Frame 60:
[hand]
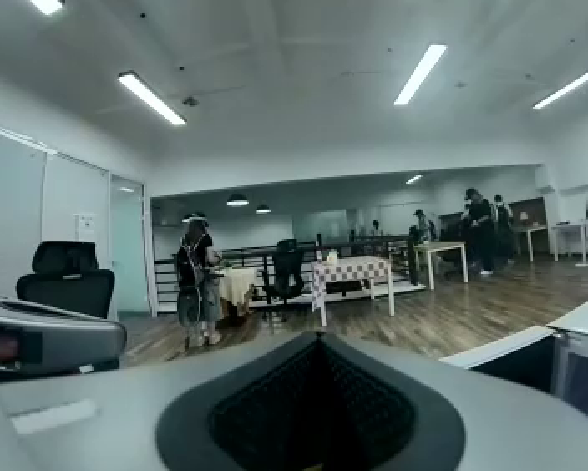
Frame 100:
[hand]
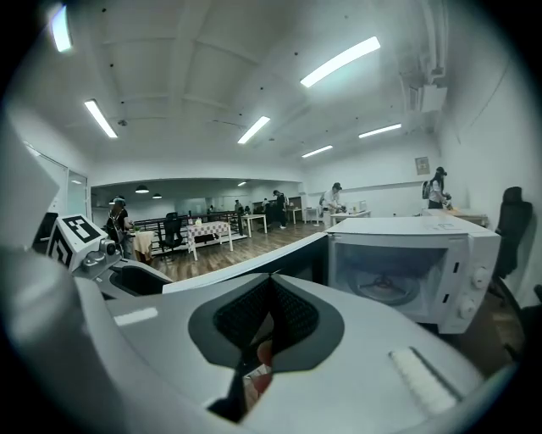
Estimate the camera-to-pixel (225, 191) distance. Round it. 5.6 metres.
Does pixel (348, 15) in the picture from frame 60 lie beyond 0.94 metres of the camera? yes
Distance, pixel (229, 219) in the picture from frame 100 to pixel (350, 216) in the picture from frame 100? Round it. My estimate is 4.2 metres.
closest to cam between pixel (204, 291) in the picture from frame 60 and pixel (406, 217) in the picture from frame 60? The closer one is pixel (204, 291) in the picture from frame 60.
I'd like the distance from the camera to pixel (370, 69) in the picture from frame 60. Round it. Around 3.2 metres.
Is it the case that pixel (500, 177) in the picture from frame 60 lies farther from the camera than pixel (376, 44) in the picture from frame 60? yes
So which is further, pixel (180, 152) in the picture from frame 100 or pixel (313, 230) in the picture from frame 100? Pixel (313, 230) in the picture from frame 100 is the farther one.
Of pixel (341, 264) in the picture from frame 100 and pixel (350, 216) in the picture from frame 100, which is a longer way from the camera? Pixel (350, 216) in the picture from frame 100 is farther.
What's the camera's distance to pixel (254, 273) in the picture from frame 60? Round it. Roughly 3.5 metres from the viewpoint.
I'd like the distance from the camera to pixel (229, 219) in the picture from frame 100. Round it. The camera is 4.9 metres from pixel (229, 219) in the picture from frame 100.
